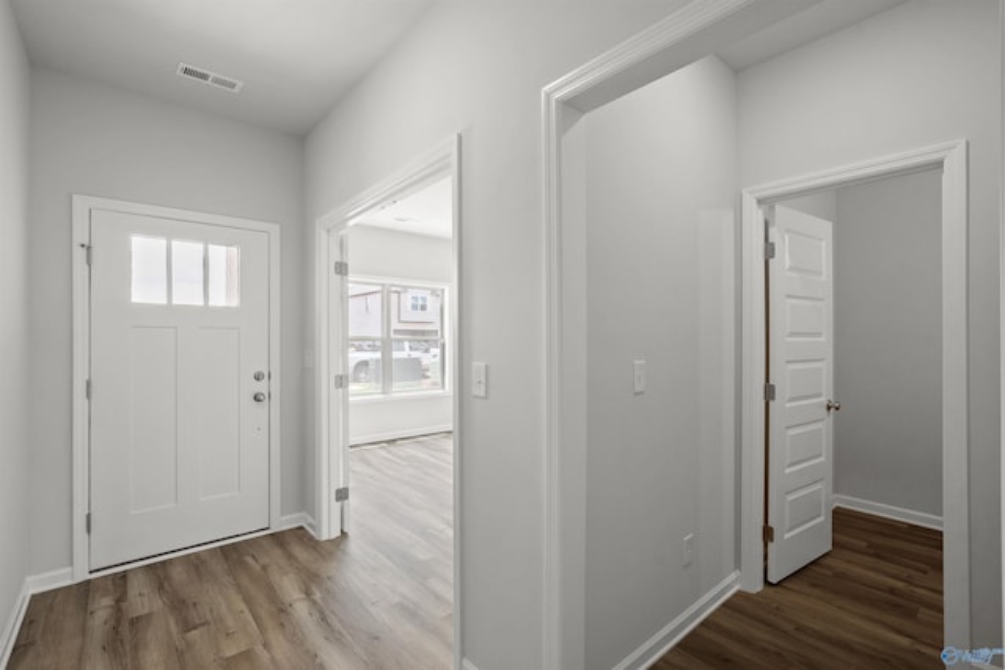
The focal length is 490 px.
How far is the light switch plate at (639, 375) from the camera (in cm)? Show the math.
Opposite edges: (639, 359), (639, 394)
True span ≈ 14.4 cm
Span in the image = 394 - 359 = 35 px
Distance from the camera = focal length × true span / span in the image = 490 × 14.4 / 35 = 201.6 cm
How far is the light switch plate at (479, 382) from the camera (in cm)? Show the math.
Opposite edges: (479, 361), (479, 398)
True span ≈ 13.9 cm
Span in the image = 398 - 361 = 37 px
Distance from the camera = focal length × true span / span in the image = 490 × 13.9 / 37 = 184.1 cm
